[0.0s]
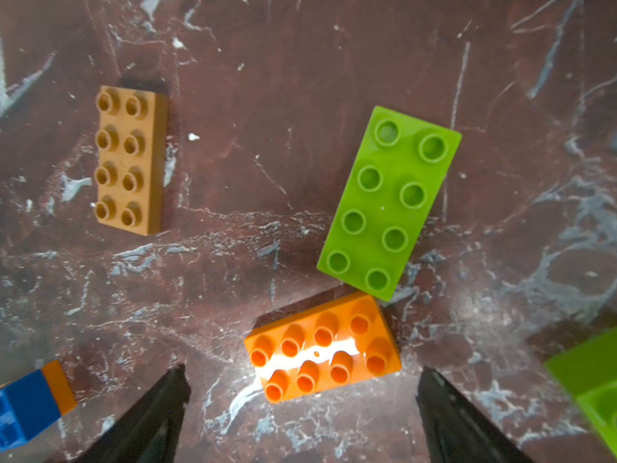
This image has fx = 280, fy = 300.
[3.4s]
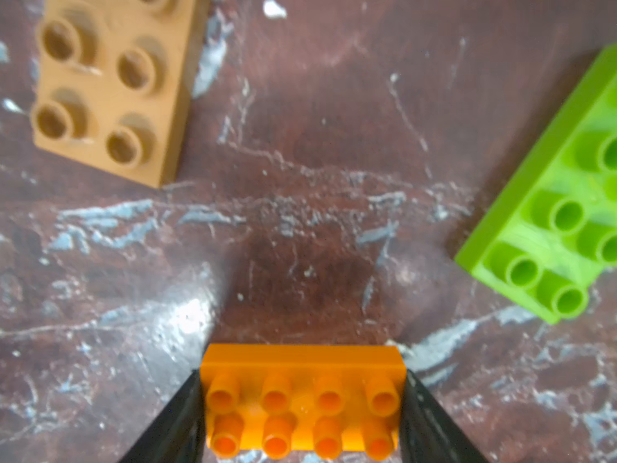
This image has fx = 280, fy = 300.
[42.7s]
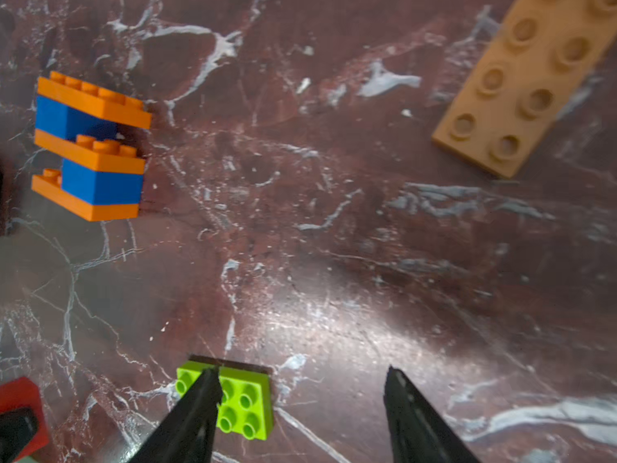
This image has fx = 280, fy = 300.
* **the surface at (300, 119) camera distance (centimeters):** 14.1
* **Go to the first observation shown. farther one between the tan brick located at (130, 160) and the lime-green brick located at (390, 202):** tan brick
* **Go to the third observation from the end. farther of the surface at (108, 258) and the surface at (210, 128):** surface at (108, 258)
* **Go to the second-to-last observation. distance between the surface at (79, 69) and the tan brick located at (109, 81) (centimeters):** 0.7
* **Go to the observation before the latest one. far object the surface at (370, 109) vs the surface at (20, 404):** surface at (20, 404)
